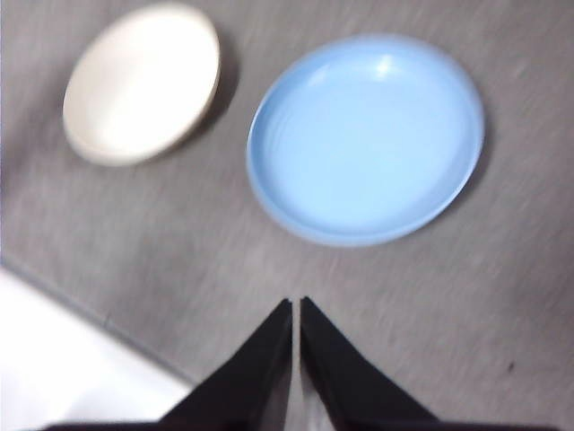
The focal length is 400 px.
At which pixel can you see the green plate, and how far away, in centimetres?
Not in view.
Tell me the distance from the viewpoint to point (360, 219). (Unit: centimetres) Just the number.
34.3
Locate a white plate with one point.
(142, 83)
